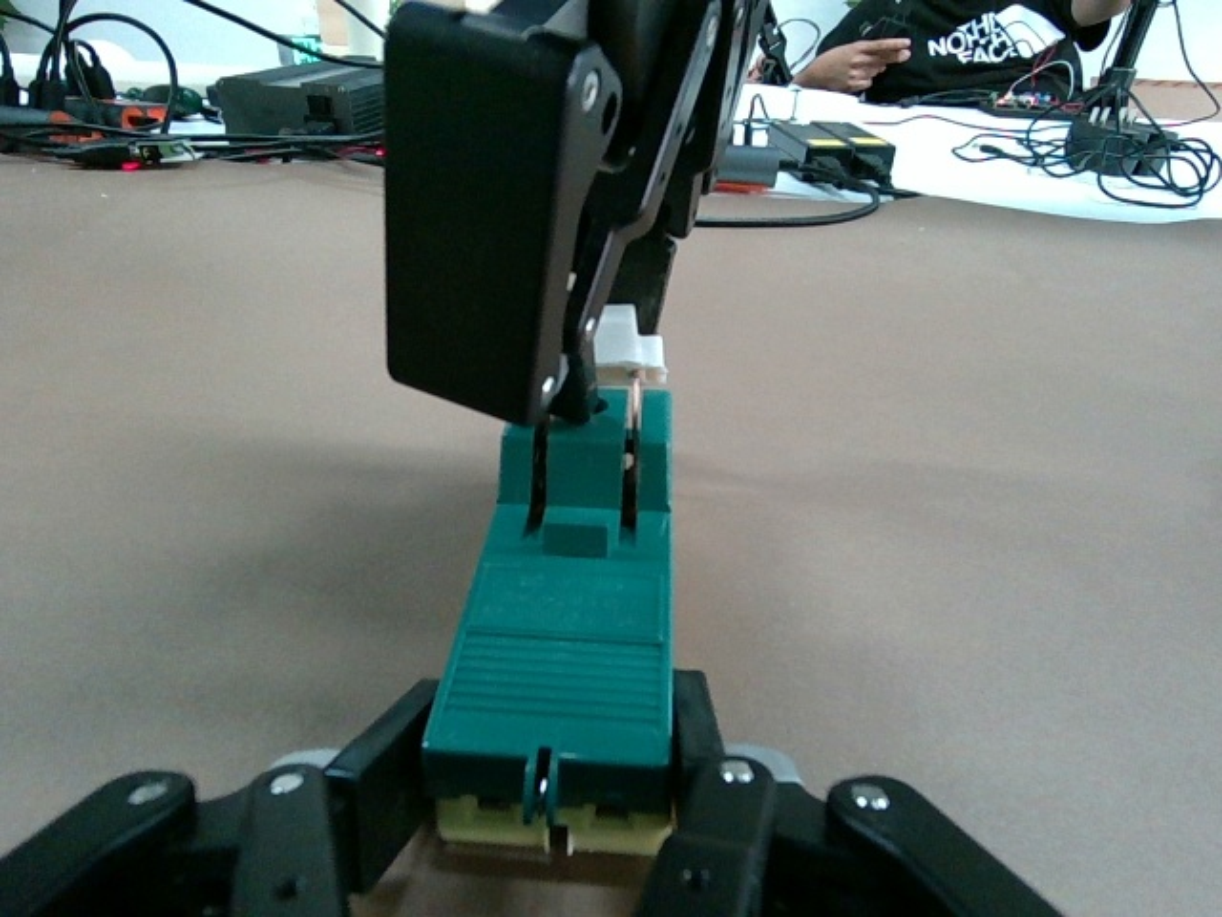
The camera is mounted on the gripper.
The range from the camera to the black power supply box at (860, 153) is 0.638 metres.
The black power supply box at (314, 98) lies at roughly 0.620 metres from the camera.
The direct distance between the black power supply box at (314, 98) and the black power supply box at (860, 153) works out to 0.469 metres.
